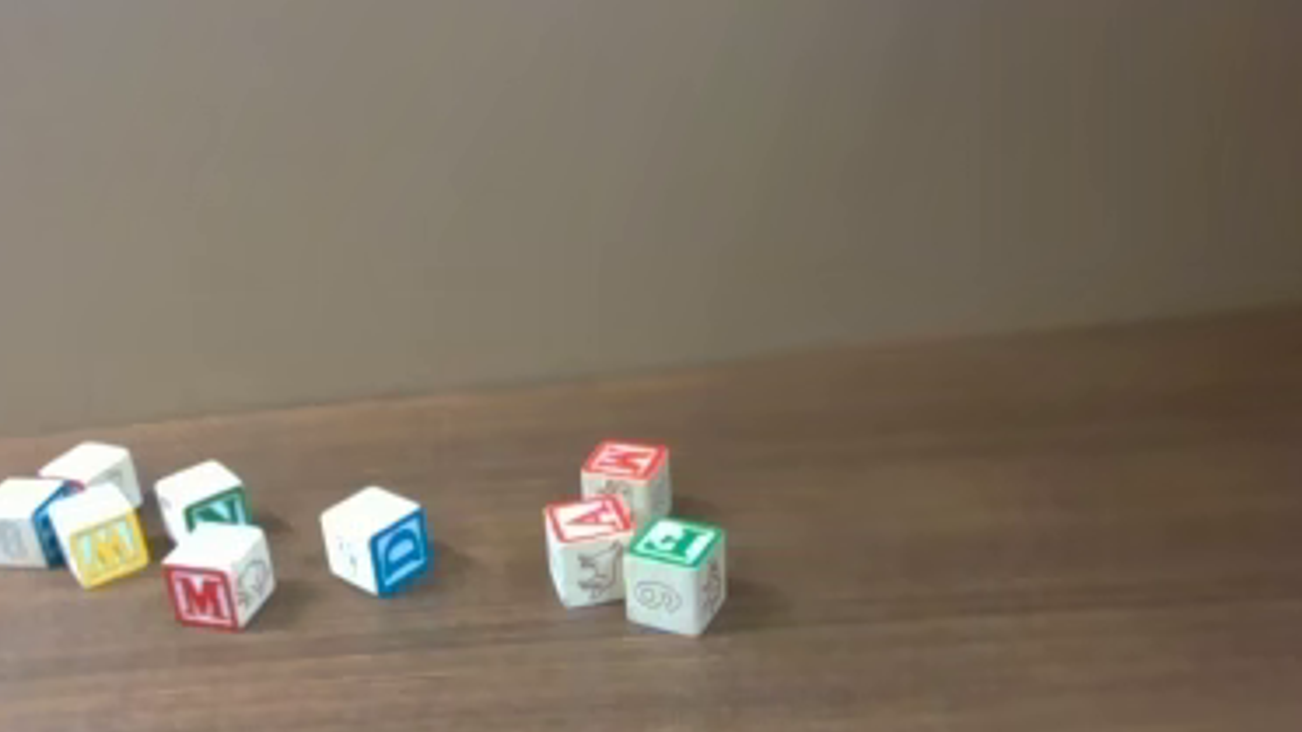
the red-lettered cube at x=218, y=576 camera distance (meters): 0.44
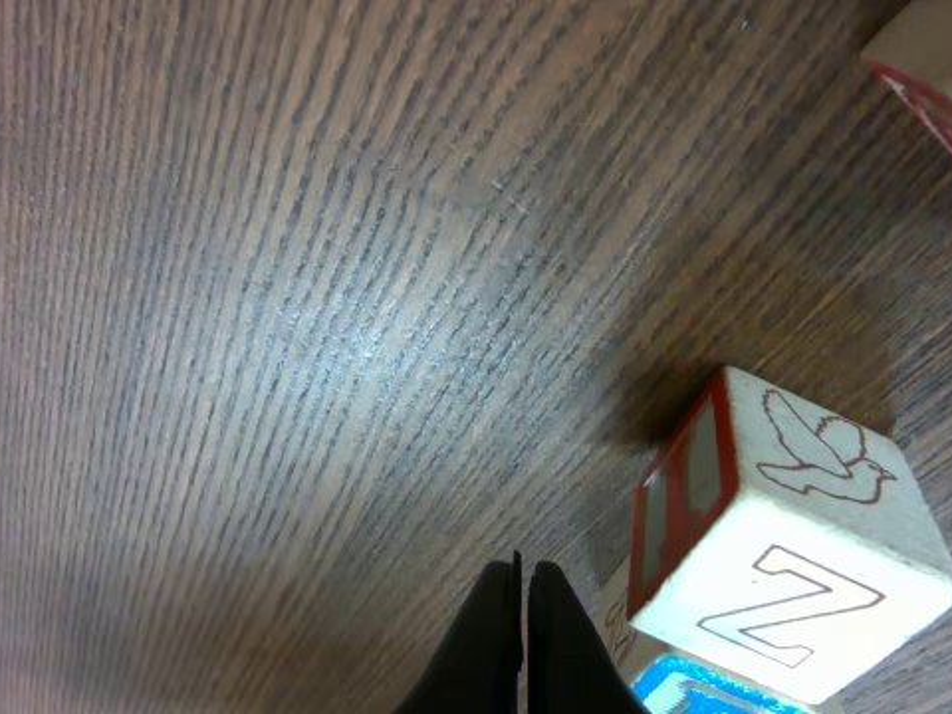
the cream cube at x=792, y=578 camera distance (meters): 0.08
